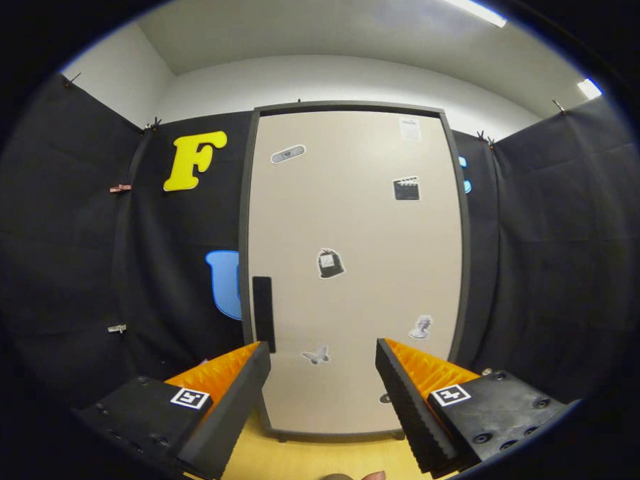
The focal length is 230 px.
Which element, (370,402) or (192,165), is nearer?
(370,402)

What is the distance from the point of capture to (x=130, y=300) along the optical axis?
0.723 m

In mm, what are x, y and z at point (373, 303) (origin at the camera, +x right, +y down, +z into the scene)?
(91, 124, 375)

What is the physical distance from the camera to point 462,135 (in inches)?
37.06

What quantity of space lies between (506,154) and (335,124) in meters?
1.010

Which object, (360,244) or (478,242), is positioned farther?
(478,242)

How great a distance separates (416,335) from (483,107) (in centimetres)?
163.1

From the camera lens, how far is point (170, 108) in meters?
0.967

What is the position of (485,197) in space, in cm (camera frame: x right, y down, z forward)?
(80.7, -24.7, 90.6)

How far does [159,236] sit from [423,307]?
96.4 centimetres

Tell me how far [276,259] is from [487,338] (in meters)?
1.137

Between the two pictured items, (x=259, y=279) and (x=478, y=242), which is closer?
(x=259, y=279)

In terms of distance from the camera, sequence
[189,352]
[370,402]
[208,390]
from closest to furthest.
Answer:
1. [208,390]
2. [370,402]
3. [189,352]

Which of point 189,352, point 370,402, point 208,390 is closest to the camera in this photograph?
point 208,390

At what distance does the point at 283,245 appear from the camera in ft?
1.300

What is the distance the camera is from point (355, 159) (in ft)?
1.315

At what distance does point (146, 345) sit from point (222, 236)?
68.9 centimetres

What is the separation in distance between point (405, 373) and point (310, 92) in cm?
130.6

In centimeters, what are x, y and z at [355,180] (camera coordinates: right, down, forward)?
(6.3, -12.3, 39.7)

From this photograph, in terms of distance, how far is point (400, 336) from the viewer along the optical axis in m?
0.364

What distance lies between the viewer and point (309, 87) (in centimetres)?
97.8

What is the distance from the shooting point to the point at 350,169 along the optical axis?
40.0cm

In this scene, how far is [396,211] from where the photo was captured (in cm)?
38.5
